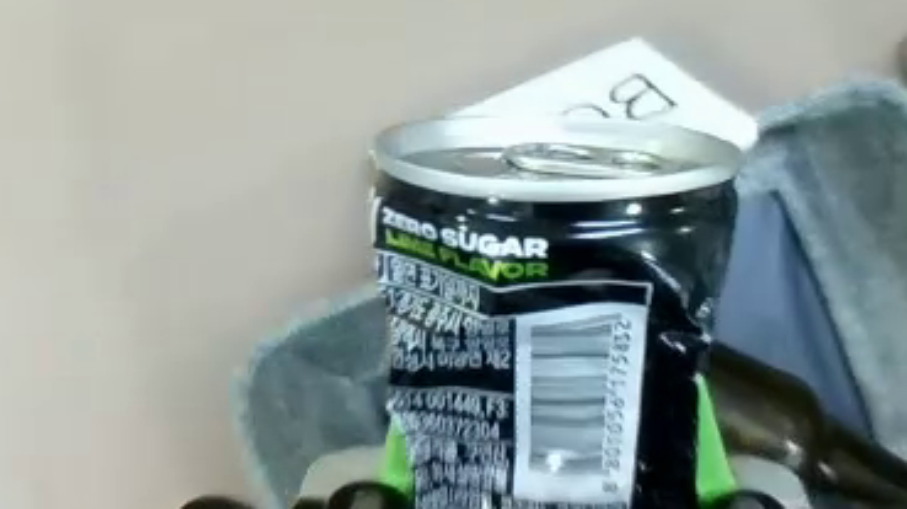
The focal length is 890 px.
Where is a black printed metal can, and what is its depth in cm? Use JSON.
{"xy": [551, 252], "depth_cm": 11.4}
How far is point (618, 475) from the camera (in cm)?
11.8
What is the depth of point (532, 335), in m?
0.12
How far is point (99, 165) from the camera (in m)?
0.34
